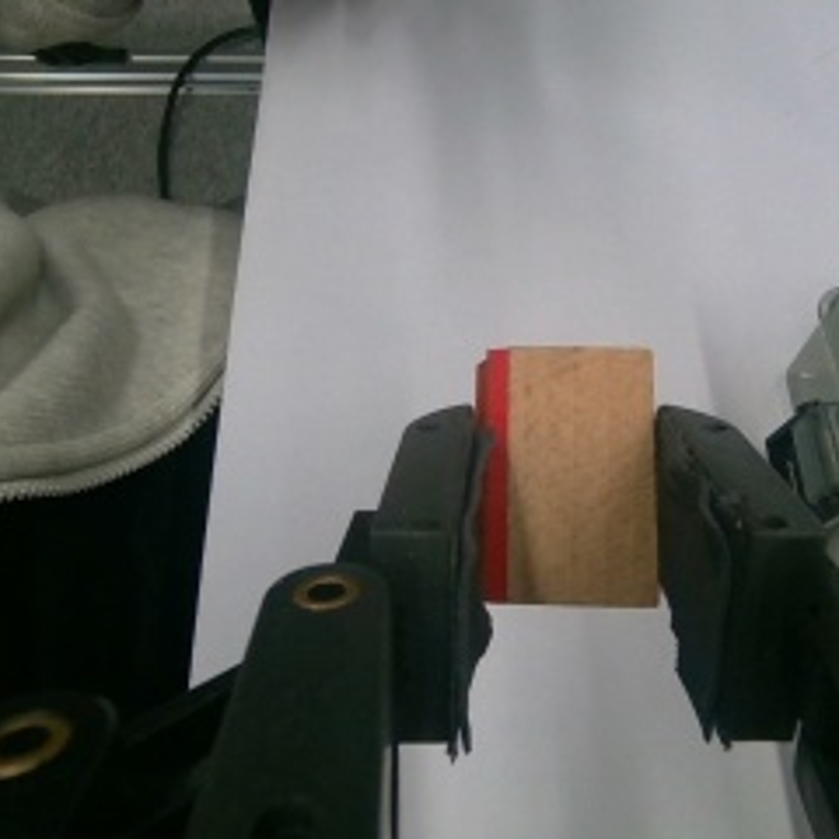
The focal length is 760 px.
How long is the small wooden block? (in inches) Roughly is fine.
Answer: 1 inch.
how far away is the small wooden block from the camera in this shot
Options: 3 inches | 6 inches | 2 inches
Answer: 3 inches
